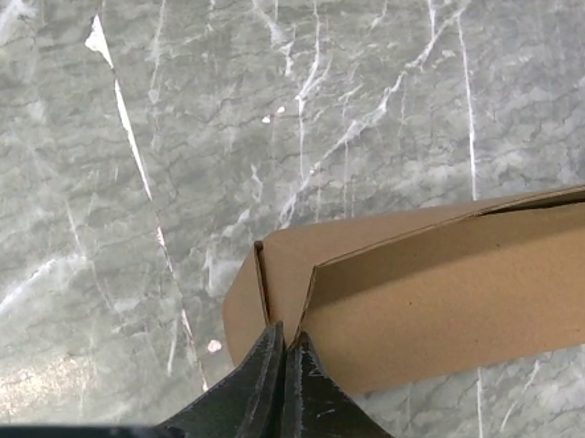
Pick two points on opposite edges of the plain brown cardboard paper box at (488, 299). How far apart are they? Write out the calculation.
True size ≈ 5.6 cm
Edge pixels: (473, 203), (499, 361)
Apparent size = √((499 - 473)² + (361 - 203)²) = 160 px
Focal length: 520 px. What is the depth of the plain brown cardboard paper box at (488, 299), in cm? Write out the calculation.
Distance from the camera = focal length × true size / apparent size = 520 × 5.6 / 160 = 18.2 cm
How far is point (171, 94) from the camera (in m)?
0.259
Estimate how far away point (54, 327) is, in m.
0.218
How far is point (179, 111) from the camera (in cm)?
25.8
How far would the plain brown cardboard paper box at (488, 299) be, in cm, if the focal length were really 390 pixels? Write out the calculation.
Distance from the camera = focal length × true size / apparent size = 390 × 5.6 / 160 = 13.7 cm
